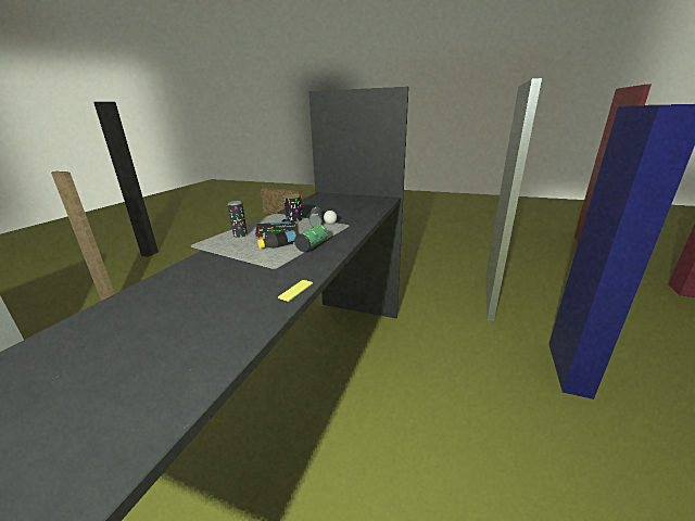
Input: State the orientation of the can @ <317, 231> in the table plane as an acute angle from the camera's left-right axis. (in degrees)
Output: 63
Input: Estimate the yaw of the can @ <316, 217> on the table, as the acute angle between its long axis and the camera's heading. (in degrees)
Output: 2
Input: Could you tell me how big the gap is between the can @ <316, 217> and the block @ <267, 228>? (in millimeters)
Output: 57
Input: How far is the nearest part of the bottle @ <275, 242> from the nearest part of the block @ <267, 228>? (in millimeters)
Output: 60
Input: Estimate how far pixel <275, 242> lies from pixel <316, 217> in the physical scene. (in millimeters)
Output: 266
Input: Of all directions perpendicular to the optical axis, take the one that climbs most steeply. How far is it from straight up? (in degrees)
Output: 24
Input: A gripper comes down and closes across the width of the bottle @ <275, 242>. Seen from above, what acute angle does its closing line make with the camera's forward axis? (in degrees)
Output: 31
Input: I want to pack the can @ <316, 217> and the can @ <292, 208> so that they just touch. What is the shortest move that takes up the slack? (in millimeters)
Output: 37
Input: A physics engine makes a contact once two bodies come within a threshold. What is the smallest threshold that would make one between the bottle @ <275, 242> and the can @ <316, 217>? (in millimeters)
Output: 149
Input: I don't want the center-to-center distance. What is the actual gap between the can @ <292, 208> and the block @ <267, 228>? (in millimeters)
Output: 41
